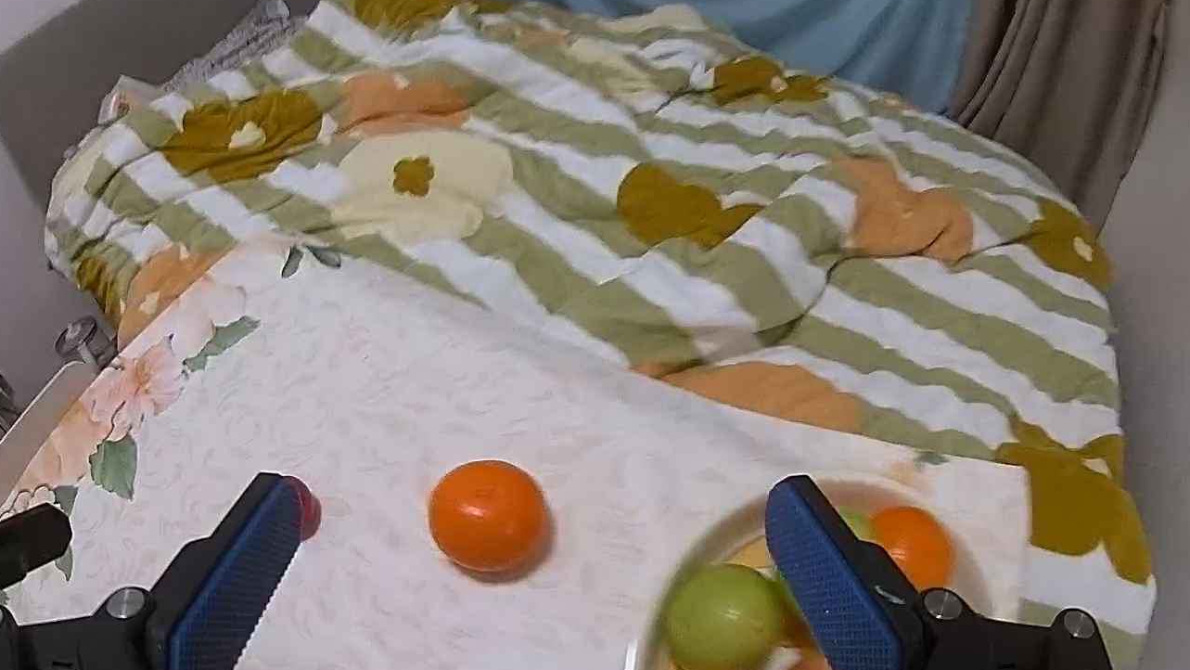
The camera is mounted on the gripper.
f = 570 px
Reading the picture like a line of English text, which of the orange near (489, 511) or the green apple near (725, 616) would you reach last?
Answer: the green apple
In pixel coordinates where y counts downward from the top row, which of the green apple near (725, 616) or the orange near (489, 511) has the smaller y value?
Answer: the orange
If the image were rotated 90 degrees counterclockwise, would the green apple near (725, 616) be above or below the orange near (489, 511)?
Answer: above
